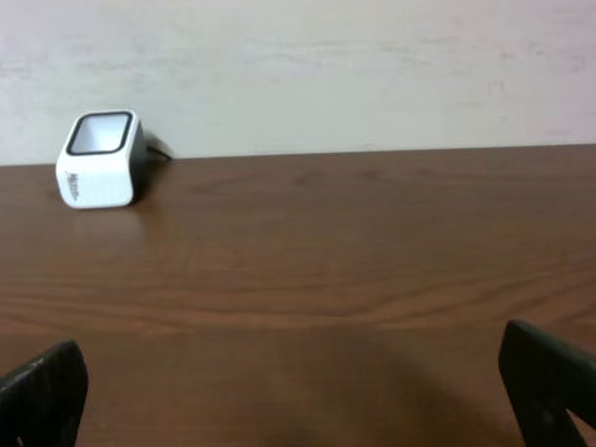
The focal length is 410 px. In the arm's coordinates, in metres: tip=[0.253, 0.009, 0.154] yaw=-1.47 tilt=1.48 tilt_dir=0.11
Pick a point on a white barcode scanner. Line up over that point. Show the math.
White barcode scanner: pixel (100, 170)
Spot straight below the gripper: below the picture
Gap right in the picture ~ -0.219 m
Gap up in the picture ~ 0.369 m
Picture right, in the arm's axes = (cos(yaw), sin(yaw)) = (cos(-1.47), sin(-1.47)) = (0.101, -0.995)
Picture up, in the arm's axes = (-sin(yaw), cos(yaw)) = (0.995, 0.101)
Move = gap right * picture right + gap up * picture up = -0.219 * (0.101, -0.995) + 0.369 * (0.995, 0.101) = (0.345, 0.255) m
New position = tip + move = (0.253, 0.009) + (0.345, 0.255) = (0.598, 0.264) m
Length of the move = sqrt(0.345**2 + 0.255**2) = 0.429 m
Lined up before the move (within 0.02 m)? 0.429 >= 0.02, so no
